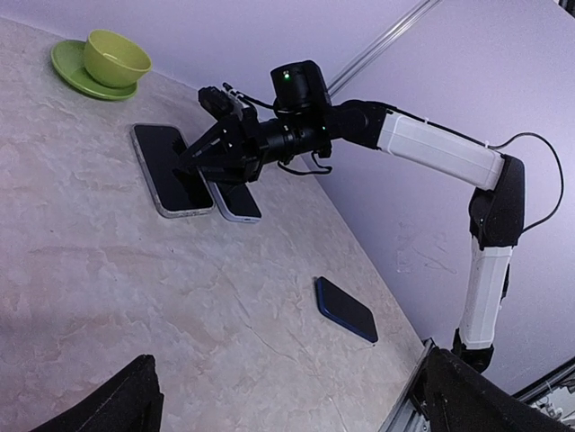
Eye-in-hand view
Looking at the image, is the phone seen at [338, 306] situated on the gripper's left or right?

Should be right.

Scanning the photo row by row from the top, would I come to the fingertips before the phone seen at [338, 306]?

No.

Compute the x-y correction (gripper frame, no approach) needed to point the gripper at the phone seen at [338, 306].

Move 7.6 centimetres right and 24.2 centimetres down.

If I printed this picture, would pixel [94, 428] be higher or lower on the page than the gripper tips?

Pixel [94, 428] is lower in the picture.

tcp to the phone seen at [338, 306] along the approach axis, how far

Approx. 29.8 centimetres.

